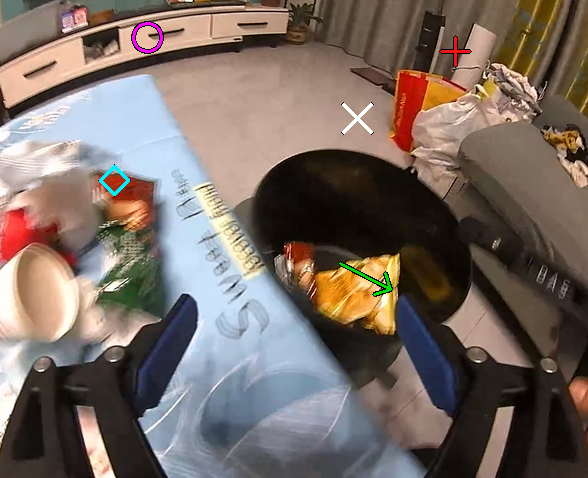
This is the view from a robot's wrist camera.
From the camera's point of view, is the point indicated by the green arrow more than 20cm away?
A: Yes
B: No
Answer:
A: Yes
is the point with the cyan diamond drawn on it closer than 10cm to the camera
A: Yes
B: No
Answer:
B: No
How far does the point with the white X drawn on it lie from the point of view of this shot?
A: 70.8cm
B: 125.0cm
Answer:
B: 125.0cm
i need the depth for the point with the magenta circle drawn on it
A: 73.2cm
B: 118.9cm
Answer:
B: 118.9cm
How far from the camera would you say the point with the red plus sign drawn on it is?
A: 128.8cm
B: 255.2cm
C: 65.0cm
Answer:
A: 128.8cm
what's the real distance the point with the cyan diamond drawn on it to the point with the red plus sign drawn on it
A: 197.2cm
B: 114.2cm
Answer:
A: 197.2cm
